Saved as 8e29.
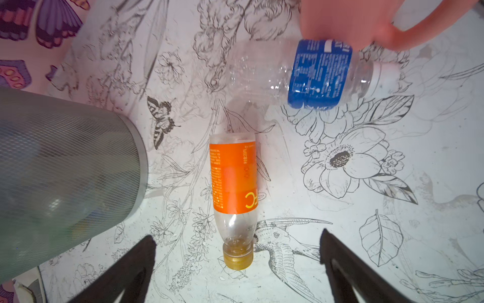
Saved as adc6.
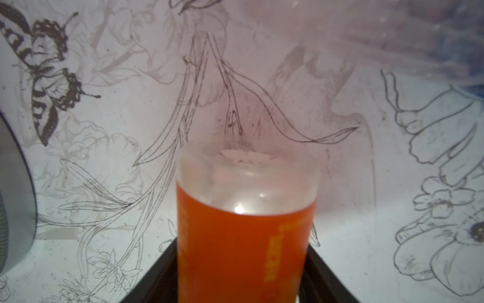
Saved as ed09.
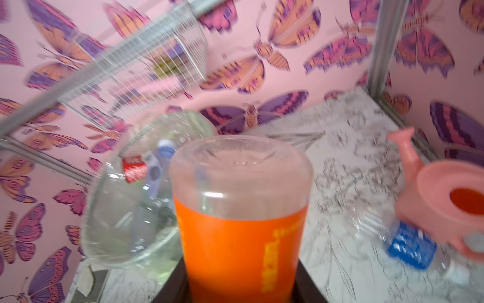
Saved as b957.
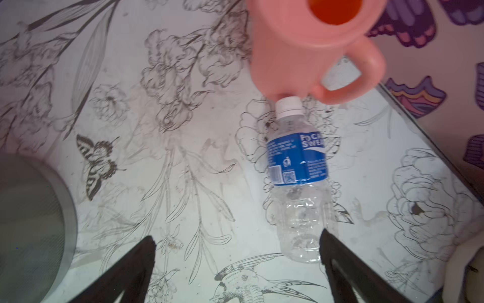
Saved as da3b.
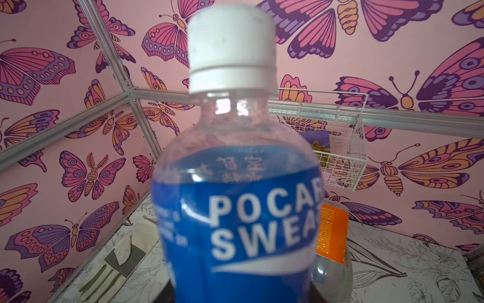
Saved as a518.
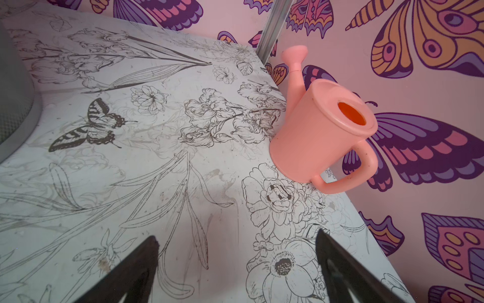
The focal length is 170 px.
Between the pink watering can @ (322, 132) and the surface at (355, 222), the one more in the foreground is the pink watering can @ (322, 132).
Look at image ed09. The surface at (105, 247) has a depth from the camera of 25.1 centimetres.
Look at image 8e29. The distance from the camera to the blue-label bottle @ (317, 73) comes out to 15.9 centimetres.
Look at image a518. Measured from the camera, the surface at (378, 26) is 27.8 centimetres away.
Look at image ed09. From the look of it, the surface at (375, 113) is 48.9 centimetres from the camera.
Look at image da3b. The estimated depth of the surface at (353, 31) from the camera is 34.0 centimetres.
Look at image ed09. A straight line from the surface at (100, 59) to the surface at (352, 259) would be 69.9 centimetres long.
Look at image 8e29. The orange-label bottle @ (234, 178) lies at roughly 19.2 centimetres from the camera.
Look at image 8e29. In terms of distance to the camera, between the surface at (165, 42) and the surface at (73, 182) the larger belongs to the surface at (165, 42).
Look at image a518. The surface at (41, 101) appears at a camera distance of 21.3 centimetres.
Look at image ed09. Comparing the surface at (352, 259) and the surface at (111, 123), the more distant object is the surface at (111, 123).
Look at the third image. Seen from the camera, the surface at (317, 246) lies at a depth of 37.9 centimetres.
